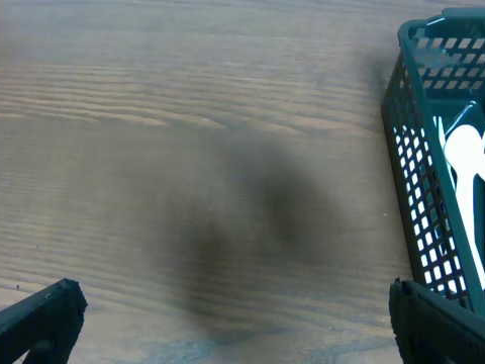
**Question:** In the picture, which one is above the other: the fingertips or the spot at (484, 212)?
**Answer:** the spot at (484, 212)

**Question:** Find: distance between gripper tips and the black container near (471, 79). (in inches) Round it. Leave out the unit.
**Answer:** 14

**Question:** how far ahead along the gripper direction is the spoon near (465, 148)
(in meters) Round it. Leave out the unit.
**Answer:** 0.22

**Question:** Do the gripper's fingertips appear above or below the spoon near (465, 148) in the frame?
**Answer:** below

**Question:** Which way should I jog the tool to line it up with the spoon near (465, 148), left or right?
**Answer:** right

